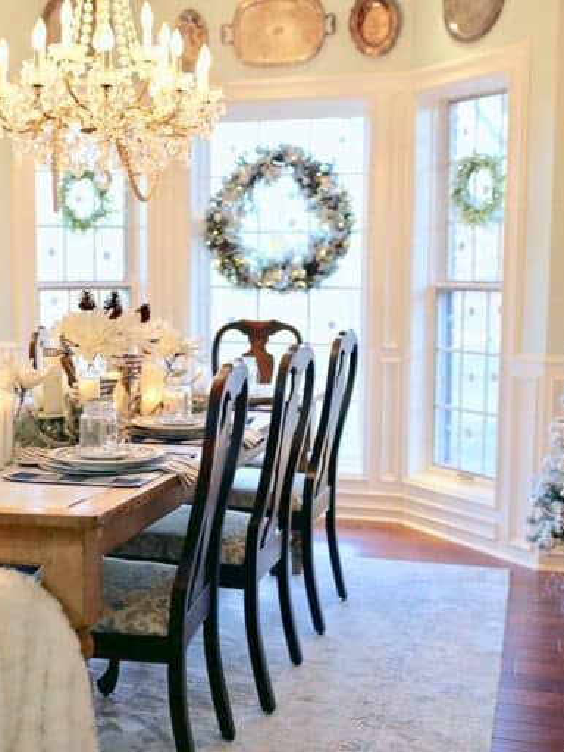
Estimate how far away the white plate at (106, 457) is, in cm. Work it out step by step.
Edges: (46, 460), (166, 456)
Actual size ≈ 33.0 cm
Size in the image = √((166 − 46)² + (460 − 456)²) = 120 px
Focal length ≈ 1030 px
Distance = focal length × actual size ÷ size in the image = 1030 × 33.0 ÷ 120 = 283.2 cm
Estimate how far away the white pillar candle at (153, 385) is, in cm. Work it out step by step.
Edges: (152, 361), (150, 415)
Actual size ≈ 18.9 cm
Size in the image = √((152 − 150)² + (415 − 361)²) = 54 px
Distance = focal length × actual size ÷ size in the image = 1030 × 18.9 ÷ 54 = 360.5 cm
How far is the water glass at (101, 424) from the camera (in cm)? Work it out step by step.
Edges: (98, 399), (98, 457)
Actual size ≈ 16.4 cm
Size in the image = 457 − 399 = 58 px
Distance = focal length × actual size ÷ size in the image = 1030 × 16.4 ÷ 58 = 291.2 cm
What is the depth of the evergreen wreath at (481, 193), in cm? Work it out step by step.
Edges: (477, 152), (477, 225)
Actual size ≈ 36.4 cm
Size in the image = 225 − 152 = 73 px
Distance = focal length × actual size ÷ size in the image = 1030 × 36.4 ÷ 73 = 513.6 cm
